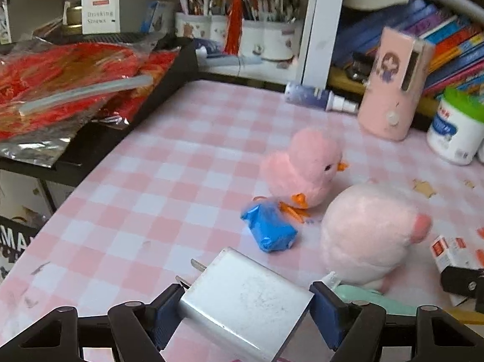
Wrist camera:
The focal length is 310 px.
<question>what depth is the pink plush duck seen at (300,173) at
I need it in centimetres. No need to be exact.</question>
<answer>About 26 centimetres</answer>
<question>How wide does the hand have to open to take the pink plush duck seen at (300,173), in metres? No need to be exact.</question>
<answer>About 0.07 metres</answer>
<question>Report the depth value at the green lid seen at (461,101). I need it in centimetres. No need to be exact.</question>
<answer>About 37 centimetres</answer>
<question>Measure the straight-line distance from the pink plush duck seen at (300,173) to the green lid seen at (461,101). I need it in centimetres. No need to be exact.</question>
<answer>About 33 centimetres</answer>
